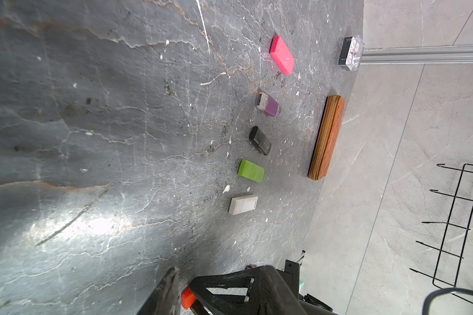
1. Report fingertip-to-pinkish-red usb drive at (280, 52) range. (Unit: inches) Just the number.
8.8
2. If the end effector travels 10 inches straight along where it's pointed, does it stop short of the purple usb drive at (266, 103)? Answer yes or no.
no
3. Using the camera on my hand, how far up or down is the purple usb drive at (266, 103) from where I point? (Unit: inches) Just the number. Positive means down.
-1.8
4. Sideways move to line up with the purple usb drive at (266, 103), please. (Unit: inches) Just the number. Count right as positive.
2.1
